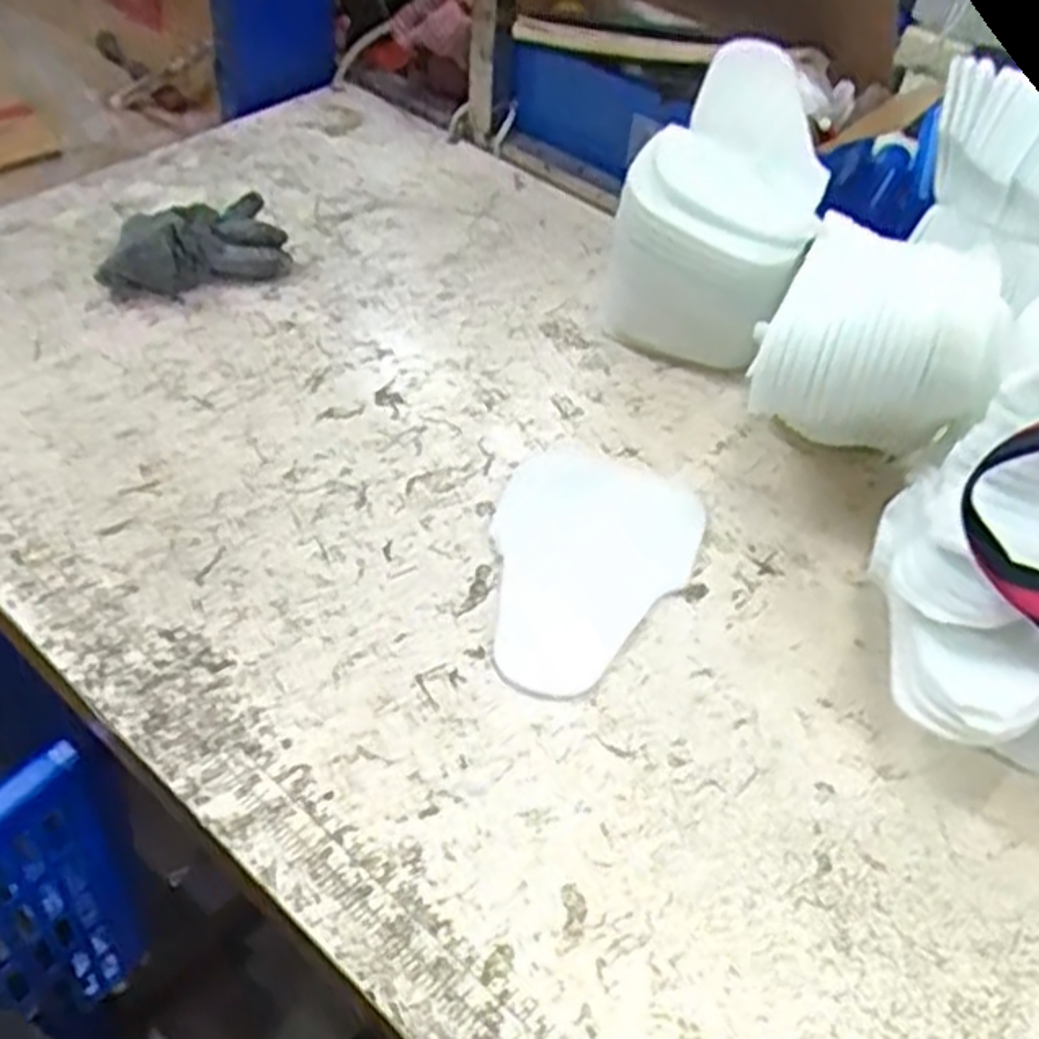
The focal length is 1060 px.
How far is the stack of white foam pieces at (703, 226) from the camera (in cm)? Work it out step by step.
Edge pixels: (787, 53), (637, 348)
Physical span ~ 22.3 cm
Span in pixels = sqrt((787 - 637)**2 + (348 - 53)**2) = 331 px
Depth = focal length * physical span / span in pixels = 1060 * 22.3 / 331 = 71.4 cm
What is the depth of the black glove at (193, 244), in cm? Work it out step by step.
Edge pixels: (97, 269), (288, 237)
Physical span ~ 13.3 cm
Span in pixels = sqrt((288 - 97)**2 + (269 - 237)**2) = 194 px
Depth = focal length * physical span / span in pixels = 1060 * 13.3 / 194 = 72.7 cm
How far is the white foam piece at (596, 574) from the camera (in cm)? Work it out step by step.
Edge pixels: (572, 448), (572, 698)
Physical span ~ 13.7 cm
Span in pixels = 698 - 448 = 250 px
Depth = focal length * physical span / span in pixels = 1060 * 13.7 / 250 = 58.1 cm
